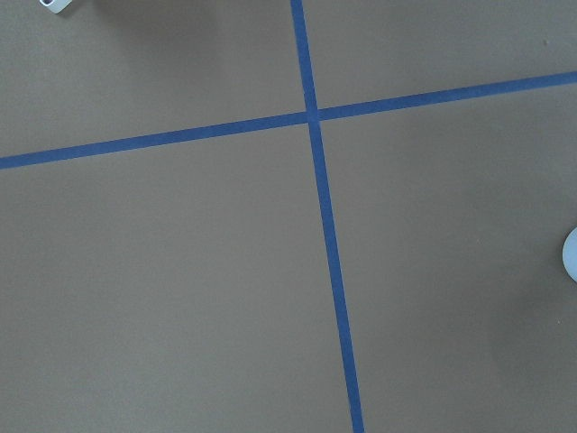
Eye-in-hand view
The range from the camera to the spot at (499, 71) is 35.6 cm.
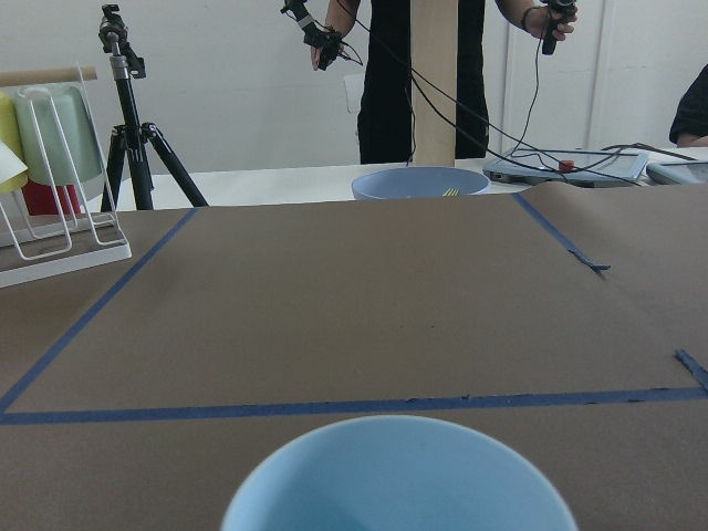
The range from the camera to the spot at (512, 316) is 36.2 cm.
